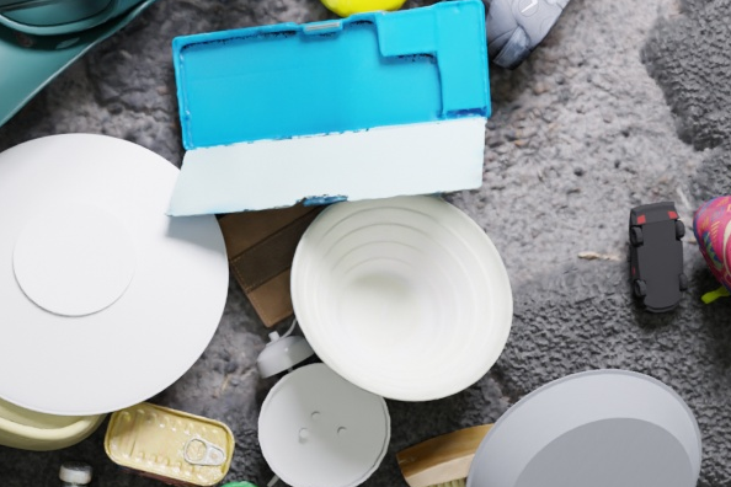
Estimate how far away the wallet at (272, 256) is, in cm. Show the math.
Endpoints: (270, 210), (270, 327)
True size ≈ 9.6 cm
Size in pixels = 327 − 210 = 117 px
Focal length ≈ 1130 px
Distance from the camera = focal length × true size / size in pixels = 1130 × 9.6 / 117 = 92.7 cm
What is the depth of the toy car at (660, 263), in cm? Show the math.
Endpoints: (657, 202), (655, 312)
True size ≈ 9.2 cm
Size in pixels = √((657 − 655)² + (312 − 202)²) = 110 px
Distance from the camera = focal length × true size / size in pixels = 1130 × 9.2 / 110 = 94.5 cm
